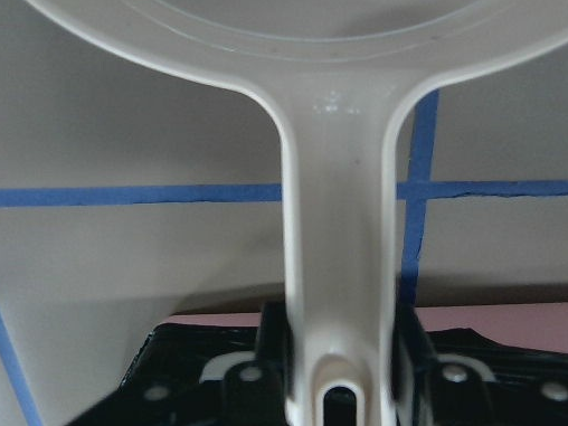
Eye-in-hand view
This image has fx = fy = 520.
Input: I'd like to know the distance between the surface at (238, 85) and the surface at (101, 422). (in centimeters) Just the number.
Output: 8.9
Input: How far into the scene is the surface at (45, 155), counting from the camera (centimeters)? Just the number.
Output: 24.3
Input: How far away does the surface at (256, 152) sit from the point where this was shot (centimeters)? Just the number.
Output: 24.2
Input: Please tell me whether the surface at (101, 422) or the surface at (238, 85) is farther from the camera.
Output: surface at (238, 85)
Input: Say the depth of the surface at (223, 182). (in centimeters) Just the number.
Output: 24.8
